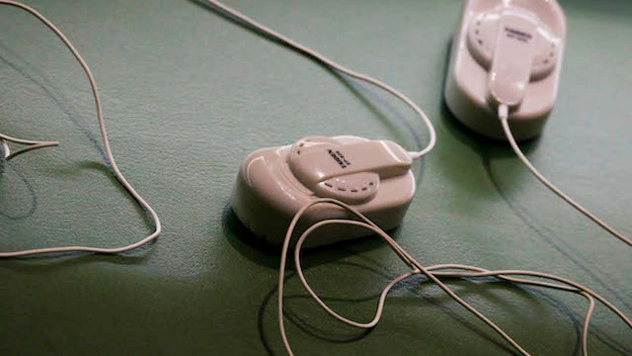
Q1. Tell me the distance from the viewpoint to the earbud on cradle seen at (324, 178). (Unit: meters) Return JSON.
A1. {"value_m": 0.521}

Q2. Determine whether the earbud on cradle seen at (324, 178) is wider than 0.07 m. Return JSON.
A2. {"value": false}

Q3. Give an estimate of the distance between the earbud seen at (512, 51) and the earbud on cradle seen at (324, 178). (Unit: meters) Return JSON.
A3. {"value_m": 0.154}

